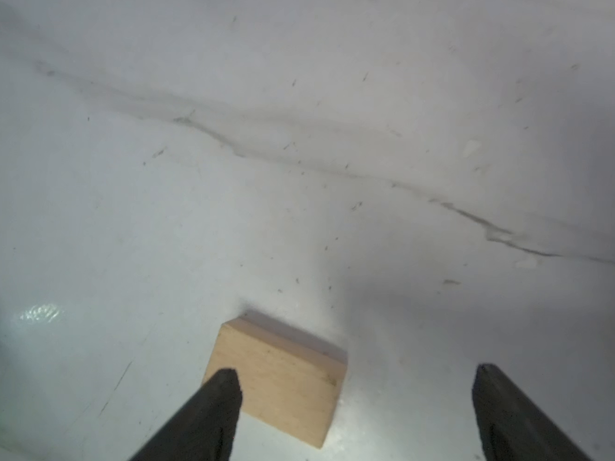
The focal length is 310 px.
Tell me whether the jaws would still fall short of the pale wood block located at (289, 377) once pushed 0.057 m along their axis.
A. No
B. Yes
A.
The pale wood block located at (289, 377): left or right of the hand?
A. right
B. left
B.
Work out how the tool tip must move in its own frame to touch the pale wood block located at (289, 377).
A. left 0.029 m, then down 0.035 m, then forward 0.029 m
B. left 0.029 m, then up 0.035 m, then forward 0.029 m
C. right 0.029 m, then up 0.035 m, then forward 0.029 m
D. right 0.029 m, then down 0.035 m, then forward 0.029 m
A.
